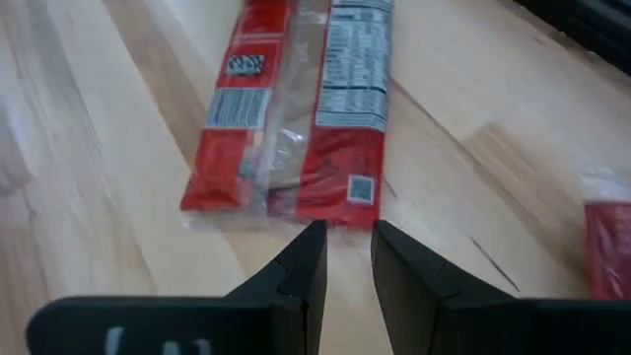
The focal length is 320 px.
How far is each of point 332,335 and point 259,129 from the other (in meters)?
0.112

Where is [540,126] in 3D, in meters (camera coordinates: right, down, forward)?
(0.115, -0.027, 0.164)

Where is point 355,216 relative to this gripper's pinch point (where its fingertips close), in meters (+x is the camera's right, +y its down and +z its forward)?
(0.006, 0.000, 0.044)

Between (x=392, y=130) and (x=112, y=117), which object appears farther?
(x=112, y=117)

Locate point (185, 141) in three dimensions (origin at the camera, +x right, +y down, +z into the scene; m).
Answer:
(-0.085, -0.023, 0.198)

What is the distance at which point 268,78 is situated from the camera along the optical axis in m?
0.190

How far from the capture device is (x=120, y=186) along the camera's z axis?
192mm

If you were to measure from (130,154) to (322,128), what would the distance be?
0.415 feet

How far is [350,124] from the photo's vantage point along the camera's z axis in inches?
6.70

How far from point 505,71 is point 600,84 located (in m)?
0.047

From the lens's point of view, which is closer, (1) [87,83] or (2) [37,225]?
(2) [37,225]

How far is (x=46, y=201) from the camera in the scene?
197mm

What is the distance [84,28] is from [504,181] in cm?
33.4

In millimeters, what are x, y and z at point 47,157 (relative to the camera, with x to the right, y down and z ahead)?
(-185, -14, 211)

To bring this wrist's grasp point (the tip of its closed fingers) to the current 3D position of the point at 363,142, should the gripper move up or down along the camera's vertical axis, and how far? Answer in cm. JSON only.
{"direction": "up", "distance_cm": 3.7}

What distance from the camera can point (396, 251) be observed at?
0.079 meters

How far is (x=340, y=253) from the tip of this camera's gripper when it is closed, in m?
0.050

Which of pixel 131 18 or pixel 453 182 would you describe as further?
pixel 131 18

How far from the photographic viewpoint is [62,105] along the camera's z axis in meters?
0.229

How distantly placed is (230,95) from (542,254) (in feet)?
0.594

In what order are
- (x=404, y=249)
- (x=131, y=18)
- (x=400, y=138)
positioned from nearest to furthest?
(x=404, y=249)
(x=400, y=138)
(x=131, y=18)

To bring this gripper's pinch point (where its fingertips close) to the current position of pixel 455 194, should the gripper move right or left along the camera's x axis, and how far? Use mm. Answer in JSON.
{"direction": "right", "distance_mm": 56}

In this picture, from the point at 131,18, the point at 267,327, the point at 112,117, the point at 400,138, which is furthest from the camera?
the point at 131,18

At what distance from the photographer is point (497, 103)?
0.570 feet

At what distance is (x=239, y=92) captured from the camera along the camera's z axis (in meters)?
0.189

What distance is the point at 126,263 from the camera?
171mm
